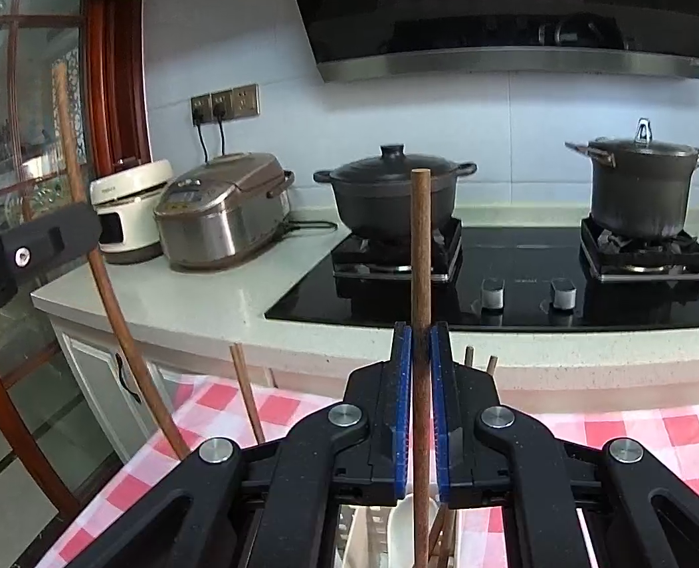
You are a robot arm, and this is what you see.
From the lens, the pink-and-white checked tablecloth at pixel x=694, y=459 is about 327 millimeters away.
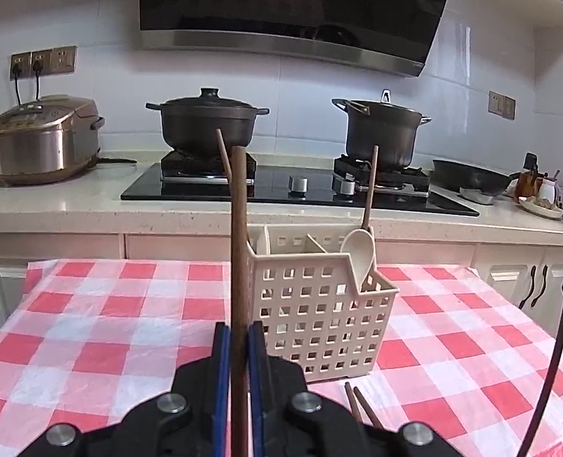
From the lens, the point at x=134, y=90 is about 1018 millimeters away.
